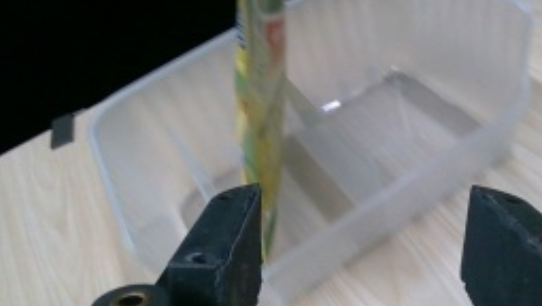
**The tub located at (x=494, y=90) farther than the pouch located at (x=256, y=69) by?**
About 96 mm

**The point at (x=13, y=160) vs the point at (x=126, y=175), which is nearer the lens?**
The point at (x=126, y=175)

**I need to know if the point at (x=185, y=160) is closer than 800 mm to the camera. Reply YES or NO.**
YES

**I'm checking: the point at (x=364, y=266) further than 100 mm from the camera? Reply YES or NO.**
YES

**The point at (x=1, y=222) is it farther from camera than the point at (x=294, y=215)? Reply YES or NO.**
YES

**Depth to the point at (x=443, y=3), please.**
About 297 mm

